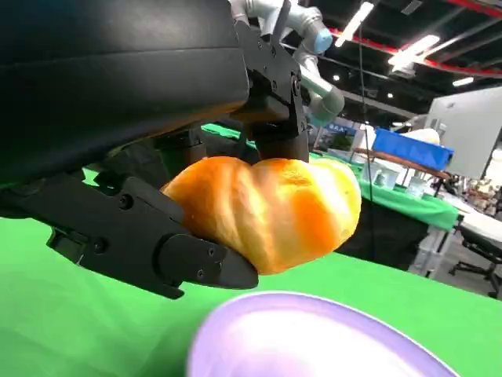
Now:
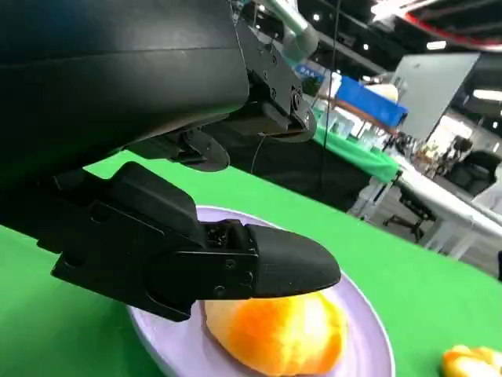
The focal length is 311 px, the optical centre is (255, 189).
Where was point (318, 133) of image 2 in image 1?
[363, 188]
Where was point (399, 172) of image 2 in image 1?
[460, 216]
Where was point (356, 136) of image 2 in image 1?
[402, 184]
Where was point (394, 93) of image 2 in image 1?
[434, 136]
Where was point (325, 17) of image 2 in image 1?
[344, 76]
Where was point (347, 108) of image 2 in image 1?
[386, 158]
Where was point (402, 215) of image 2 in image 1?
[470, 261]
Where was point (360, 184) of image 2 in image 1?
[418, 235]
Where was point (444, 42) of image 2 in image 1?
[471, 78]
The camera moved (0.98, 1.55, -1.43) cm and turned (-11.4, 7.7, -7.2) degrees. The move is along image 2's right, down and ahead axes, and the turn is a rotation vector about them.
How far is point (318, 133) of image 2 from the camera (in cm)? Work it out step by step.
Same point in image 1: (363, 188)
Lens distortion: small
Corrected for the turn = (363, 188) rotated by (11.4, -7.7, 7.2) degrees = (322, 137)
Parallax in x = 322 - 318 = 4 px, too small to triangulate
Estimated depth ≈ 93.0 cm
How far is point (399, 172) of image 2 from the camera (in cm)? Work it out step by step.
Same point in image 1: (460, 216)
Lens distortion: small
Corrected for the turn = (460, 216) rotated by (11.4, -7.7, 7.2) degrees = (403, 175)
Parallax in x = 403 - 399 = 4 px, too small to triangulate
Estimated depth ≈ 98.1 cm
